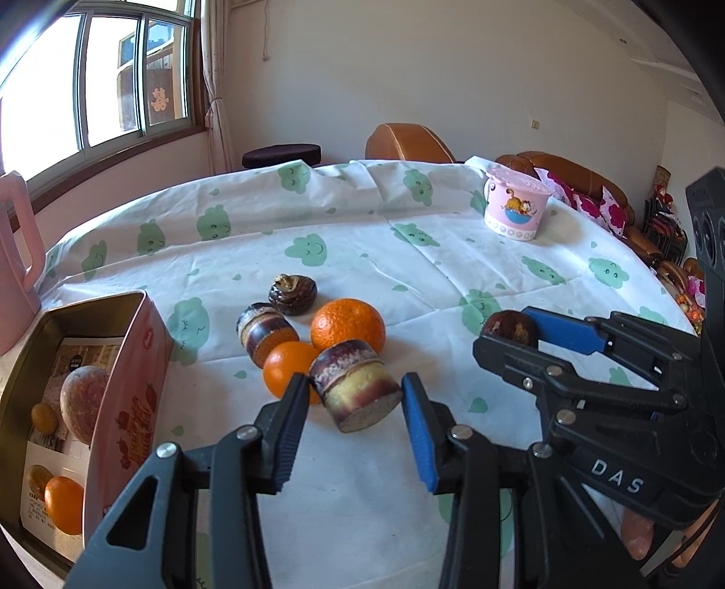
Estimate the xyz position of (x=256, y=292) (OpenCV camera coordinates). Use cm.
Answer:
(-8.5, -1.6, 22.9)

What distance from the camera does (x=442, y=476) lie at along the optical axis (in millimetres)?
65

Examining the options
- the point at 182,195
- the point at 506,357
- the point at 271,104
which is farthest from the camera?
the point at 271,104

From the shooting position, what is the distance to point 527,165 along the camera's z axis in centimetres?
180.9

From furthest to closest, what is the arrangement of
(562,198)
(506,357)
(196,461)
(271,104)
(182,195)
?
(271,104), (562,198), (182,195), (506,357), (196,461)

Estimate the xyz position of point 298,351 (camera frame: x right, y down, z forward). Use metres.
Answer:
(-0.030, 0.022, 0.146)

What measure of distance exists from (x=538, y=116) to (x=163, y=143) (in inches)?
125.19

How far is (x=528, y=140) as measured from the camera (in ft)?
6.393

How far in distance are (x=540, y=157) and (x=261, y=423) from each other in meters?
2.864

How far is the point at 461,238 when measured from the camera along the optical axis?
0.323 m

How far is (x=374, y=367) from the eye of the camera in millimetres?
112

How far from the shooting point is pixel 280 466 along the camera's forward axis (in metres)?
0.070

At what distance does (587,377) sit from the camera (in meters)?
0.162

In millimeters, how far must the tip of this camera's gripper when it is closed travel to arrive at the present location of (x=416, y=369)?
60

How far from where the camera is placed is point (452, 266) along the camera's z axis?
266 mm

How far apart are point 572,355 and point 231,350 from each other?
10.77 inches

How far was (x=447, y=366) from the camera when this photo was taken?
0.576 ft

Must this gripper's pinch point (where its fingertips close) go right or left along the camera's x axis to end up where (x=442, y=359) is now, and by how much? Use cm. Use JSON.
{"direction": "right", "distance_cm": 6.0}

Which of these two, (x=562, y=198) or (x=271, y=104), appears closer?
(x=562, y=198)

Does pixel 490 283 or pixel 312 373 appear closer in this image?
pixel 312 373

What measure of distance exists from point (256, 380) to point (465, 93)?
2.711m

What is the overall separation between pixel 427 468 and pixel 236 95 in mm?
2683

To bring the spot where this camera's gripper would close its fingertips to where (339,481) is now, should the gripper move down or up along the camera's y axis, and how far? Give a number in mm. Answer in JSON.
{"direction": "down", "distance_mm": 51}

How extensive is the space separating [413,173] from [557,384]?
1.234ft

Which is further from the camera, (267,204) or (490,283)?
(267,204)

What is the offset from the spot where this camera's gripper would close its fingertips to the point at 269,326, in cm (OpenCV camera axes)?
(-5.0, -2.5, 2.8)

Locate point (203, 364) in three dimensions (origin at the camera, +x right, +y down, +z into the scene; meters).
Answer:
(-0.104, 0.038, 0.168)
